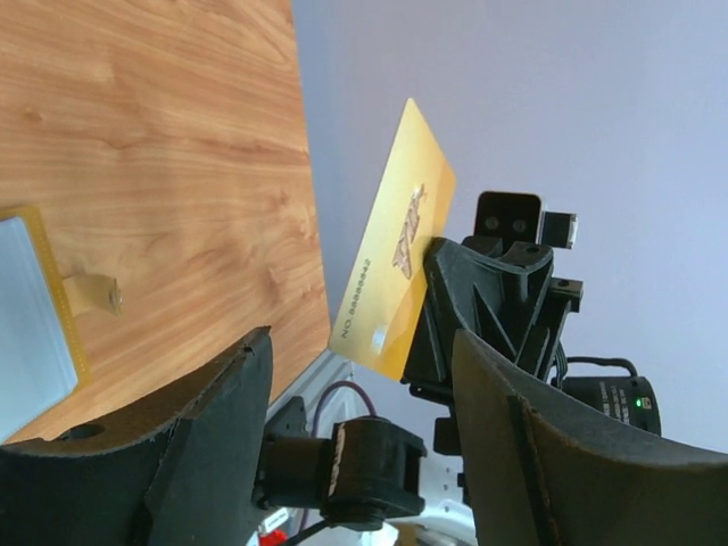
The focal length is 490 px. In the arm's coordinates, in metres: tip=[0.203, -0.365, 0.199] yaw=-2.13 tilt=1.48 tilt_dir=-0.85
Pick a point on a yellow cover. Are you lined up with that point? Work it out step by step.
Yellow cover: pixel (371, 338)
Going straight down, the gripper lands at: (353, 335)
Offset right in the picture ≈ 0.010 m
Offset up in the picture ≈ 0.001 m
Picture right, in the arm's axes = (cos(yaw), sin(yaw)) = (cos(-2.13), sin(-2.13)) = (-0.531, -0.848)
Picture up, in the arm's axes = (-sin(yaw), cos(yaw)) = (0.848, -0.531)
Move = offset right * picture right + offset up * picture up = 0.010 * (-0.531, -0.848) + 0.001 * (0.848, -0.531) = (-0.004, -0.009) m
Goal = tip + move = (0.203, -0.365) + (-0.004, -0.009) = (0.199, -0.374) m
Distance to move = sqrt((-0.004)^2 + (-0.009)^2) = 0.010 m
Lined up (within 0.02 m)? 0.010 < 0.02, so yes
